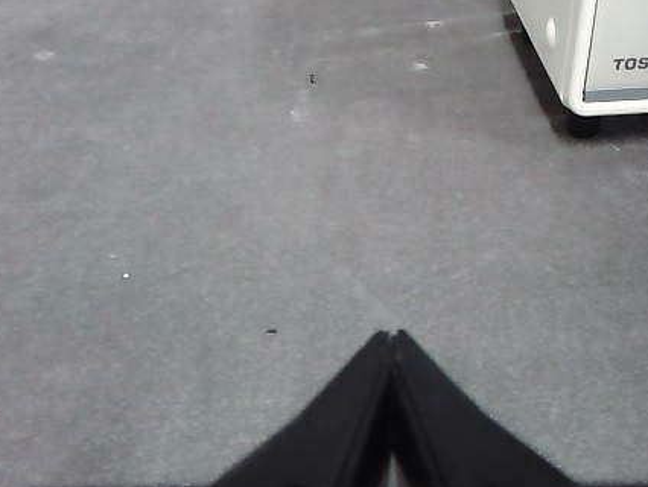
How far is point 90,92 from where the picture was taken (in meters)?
0.479

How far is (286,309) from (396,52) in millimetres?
271

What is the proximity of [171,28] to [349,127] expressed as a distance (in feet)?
0.755

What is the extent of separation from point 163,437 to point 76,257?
120 mm

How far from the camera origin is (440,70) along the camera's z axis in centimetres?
46.6

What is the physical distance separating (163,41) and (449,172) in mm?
289

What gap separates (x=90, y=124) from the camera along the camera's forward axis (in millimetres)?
442

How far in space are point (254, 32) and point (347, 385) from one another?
482 mm

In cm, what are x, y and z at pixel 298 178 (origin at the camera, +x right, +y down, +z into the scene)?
(-1.3, -3.5, 37.2)

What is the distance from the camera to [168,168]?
1.286ft

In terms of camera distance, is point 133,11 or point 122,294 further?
point 133,11

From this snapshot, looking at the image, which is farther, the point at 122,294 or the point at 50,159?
the point at 50,159

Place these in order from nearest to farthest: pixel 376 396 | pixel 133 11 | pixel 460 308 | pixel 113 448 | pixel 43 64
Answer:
pixel 376 396 < pixel 113 448 < pixel 460 308 < pixel 43 64 < pixel 133 11

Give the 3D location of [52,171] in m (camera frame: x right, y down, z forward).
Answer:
(-0.150, -0.041, 0.401)

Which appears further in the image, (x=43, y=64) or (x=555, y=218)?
(x=43, y=64)

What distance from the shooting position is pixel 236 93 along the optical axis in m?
0.462

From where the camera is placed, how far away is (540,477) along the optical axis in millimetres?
79

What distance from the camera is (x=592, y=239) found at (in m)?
0.309

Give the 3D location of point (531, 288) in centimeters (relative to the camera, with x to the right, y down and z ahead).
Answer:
(8.8, 1.9, 28.8)

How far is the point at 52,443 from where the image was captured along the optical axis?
0.253 metres

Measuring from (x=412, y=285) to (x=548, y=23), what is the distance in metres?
0.198

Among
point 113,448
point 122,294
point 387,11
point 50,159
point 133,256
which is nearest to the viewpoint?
point 113,448

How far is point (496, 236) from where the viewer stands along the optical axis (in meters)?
0.318
